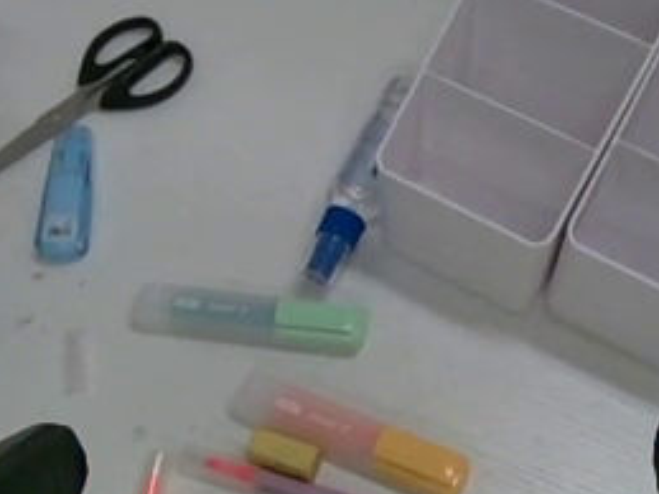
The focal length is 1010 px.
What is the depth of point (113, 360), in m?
0.51
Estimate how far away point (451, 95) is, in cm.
48.3
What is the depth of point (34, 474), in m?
0.13
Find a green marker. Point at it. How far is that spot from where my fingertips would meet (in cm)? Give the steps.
Where the fingertips would meet: pixel (366, 440), depth ≈ 14.9 cm
Green marker: pixel (202, 314), depth ≈ 50.5 cm
Ahead = object depth − fingertip depth = 50.5 − 14.9 = 35.6 cm
Right of the fingertips ≈ -9.5 cm
Down from the fingertips ≈ -1.7 cm
Distance = √(ahead² + right² + down²) = √(35.6² + (-9.5)² + (-1.7)²) = 36.9 cm
